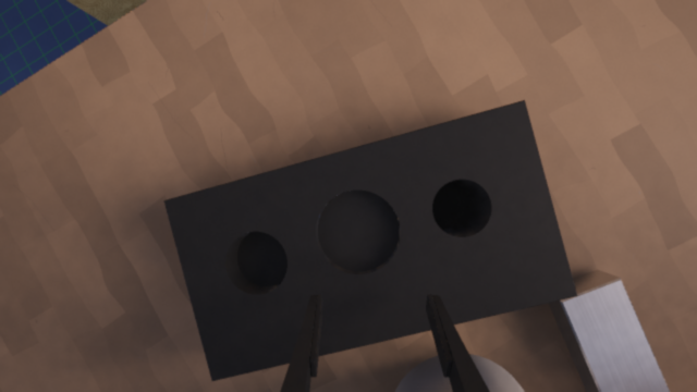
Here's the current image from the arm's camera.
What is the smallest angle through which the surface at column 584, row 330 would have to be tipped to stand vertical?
90°.

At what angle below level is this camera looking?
86°.

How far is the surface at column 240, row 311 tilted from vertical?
90°.

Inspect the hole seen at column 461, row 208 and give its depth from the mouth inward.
3.5 cm.

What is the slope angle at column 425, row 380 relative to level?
90°.

